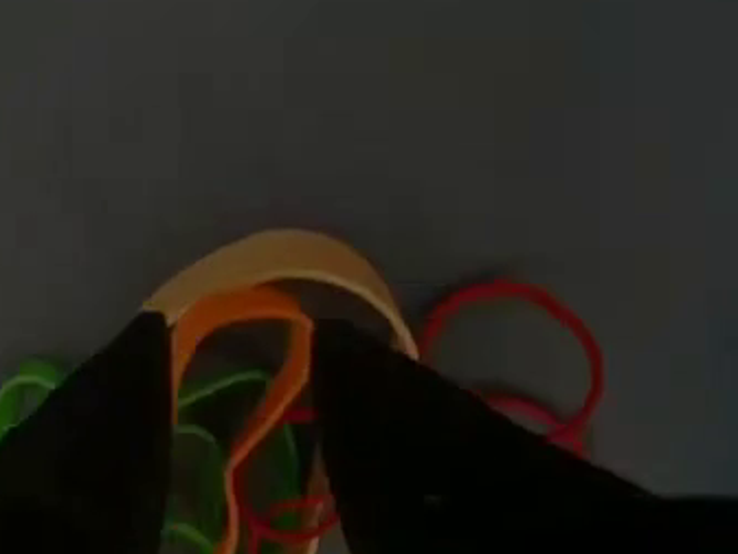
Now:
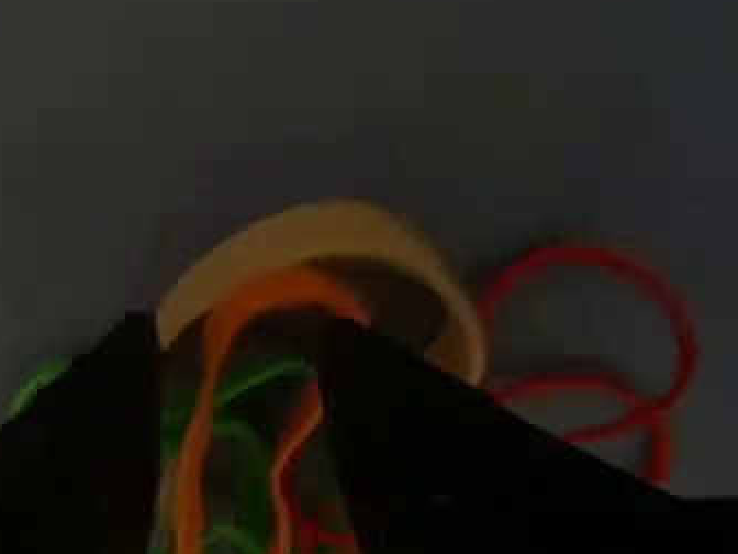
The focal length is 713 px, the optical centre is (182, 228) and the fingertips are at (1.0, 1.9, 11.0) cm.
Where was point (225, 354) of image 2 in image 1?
[187, 363]
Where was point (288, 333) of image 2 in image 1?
[242, 346]
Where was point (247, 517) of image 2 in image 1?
[202, 515]
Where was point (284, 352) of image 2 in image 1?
[241, 363]
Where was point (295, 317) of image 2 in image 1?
[252, 332]
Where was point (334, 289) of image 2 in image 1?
[290, 308]
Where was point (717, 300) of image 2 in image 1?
[627, 333]
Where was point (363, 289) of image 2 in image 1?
[309, 312]
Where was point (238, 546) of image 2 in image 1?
[192, 542]
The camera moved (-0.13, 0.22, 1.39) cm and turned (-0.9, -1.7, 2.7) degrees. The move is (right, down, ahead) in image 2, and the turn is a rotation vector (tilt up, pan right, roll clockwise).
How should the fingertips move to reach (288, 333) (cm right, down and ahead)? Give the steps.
Same point in image 1: (242, 346)
Lens distortion: small, but there's too little parallax to triangulate reliably
Estimated depth ≈ 11.6 cm
Right of the camera = (x − centre x) × depth ÷ focal length = (288 − 182) × 11.6 ÷ 713 = 1.7 cm
Down from the camera = (y − centre y) × depth ÷ focal length = (333 − 228) × 11.6 ÷ 713 = 1.7 cm
Offset = (right, down, depth) − fingertips = (1.7, 1.7, 11.6) − (1.0, 1.9, 11.0) = (0.7, -0.2, 0.6) cm
Would the fingertips close on that exact spot? maybe
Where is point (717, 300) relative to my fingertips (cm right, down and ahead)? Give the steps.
Same point in image 1: (627, 333)
Lens distortion: small
Corrected for the turn = (627, 333) rotated by (0.9, 1.7, -2.7) degrees = (660, 302)
Shift in x = 660 − 717 = -57 px
Pixels from centre = 660 − 182 = 478 px
Depth = (focal length × move right − pixels from centre × move ahead) ÷ shift = (713 × (-0.13) − 478 × 1.39) ÷ (-57) = (-92.69 − 664.42) ÷ (-57) = -757.11 ÷ (-57) = 13.3 cm
Right of the camera = (x − centre x) × depth ÷ focal length = (717 − 182) × 13.3 ÷ 713 = 10.0 cm
Down from the camera = (y − centre y) × depth ÷ focal length = (300 − 228) × 13.3 ÷ 713 = 1.3 cm
Offset = (right, down, depth) − fingertips = (10.0, 1.3, 13.3) − (1.0, 1.9, 11.0) = (9.0, -0.6, 2.3) cm
Would the fingertips close on that exact spot? no
